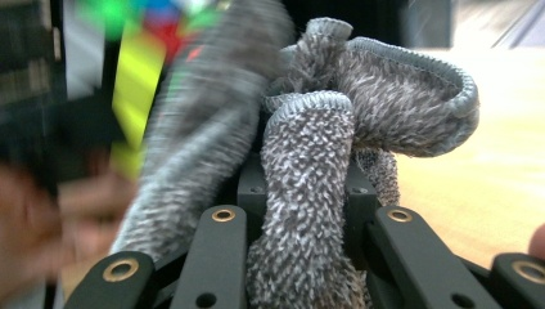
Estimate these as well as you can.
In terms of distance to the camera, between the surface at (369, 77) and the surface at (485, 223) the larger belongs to the surface at (485, 223).
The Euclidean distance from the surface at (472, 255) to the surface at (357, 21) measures 134 cm.
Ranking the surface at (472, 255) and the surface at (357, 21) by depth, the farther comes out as the surface at (357, 21).
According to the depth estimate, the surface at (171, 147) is 9 cm from the camera.
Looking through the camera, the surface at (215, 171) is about 9 cm away.
